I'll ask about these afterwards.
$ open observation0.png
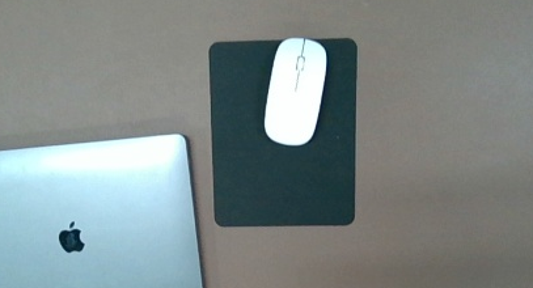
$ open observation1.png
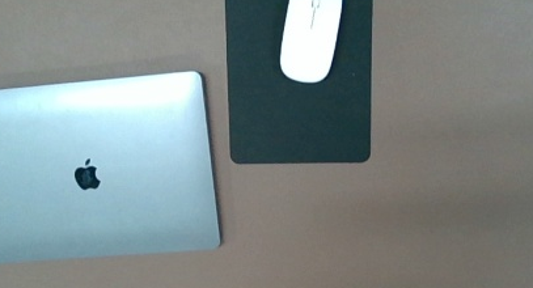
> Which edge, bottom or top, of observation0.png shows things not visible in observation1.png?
Top.
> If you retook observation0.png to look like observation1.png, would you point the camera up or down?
Down.
